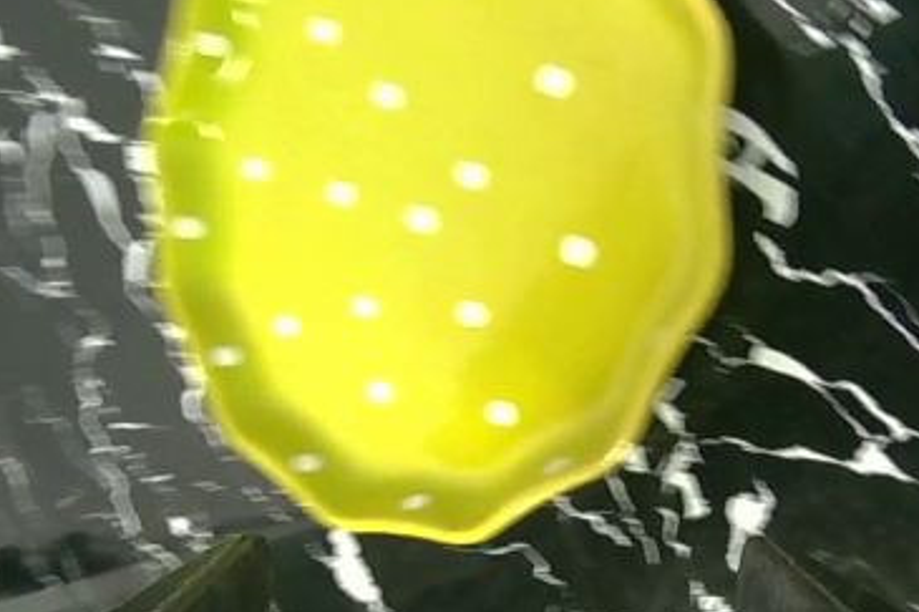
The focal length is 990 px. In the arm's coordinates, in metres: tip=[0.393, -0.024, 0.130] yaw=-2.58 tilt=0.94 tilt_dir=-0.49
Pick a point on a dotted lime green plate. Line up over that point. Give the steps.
Dotted lime green plate: at (439, 114)
Going straight down, the gripper lands at: (767, 473)
Gap right in the picture ≈ -0.089 m
Gap up in the picture ≈ 0.096 m
Picture right, in the arm's axes = (cos(yaw), sin(yaw)) = (cos(-2.58), sin(-2.58)) = (-0.846, -0.533)
Picture up, in the arm's axes = (-sin(yaw), cos(yaw)) = (0.533, -0.846)
Move = gap right × picture right + gap up × picture up = -0.089 × (-0.846, -0.533) + 0.096 × (0.533, -0.846) = (0.126, -0.034) m
Target = tip + move = (0.393, -0.024) + (0.126, -0.034) = (0.519, -0.058) m
Length of the move = √(0.126² + (-0.034)²) = 0.131 m
Lined up to begin with (within 0.02 m)? 0.131 ≥ 0.02, so no
